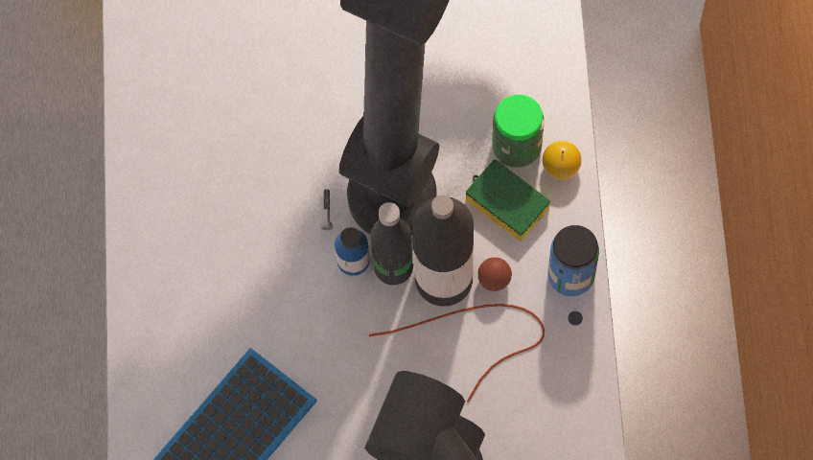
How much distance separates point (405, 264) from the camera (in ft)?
10.73

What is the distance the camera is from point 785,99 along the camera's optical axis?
3513 mm

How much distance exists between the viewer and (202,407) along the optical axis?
3.26m

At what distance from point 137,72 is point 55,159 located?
0.95 meters

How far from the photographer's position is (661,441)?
414.5 centimetres

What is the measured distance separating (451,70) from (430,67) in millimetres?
32

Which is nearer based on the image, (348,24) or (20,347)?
(348,24)

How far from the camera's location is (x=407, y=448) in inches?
116.39

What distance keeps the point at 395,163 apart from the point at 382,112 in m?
0.15

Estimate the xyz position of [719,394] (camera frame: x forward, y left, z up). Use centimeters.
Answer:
(417.5, -59.6, -31.3)

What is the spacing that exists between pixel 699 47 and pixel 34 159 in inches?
53.31

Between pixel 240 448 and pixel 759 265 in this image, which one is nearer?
pixel 240 448

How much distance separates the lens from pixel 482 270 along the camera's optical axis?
329.6 cm

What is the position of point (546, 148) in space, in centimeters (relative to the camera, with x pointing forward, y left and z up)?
(336.9, -21.6, 12.6)

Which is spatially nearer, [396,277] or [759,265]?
[396,277]

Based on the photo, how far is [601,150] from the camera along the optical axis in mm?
4357

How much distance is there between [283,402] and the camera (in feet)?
10.69
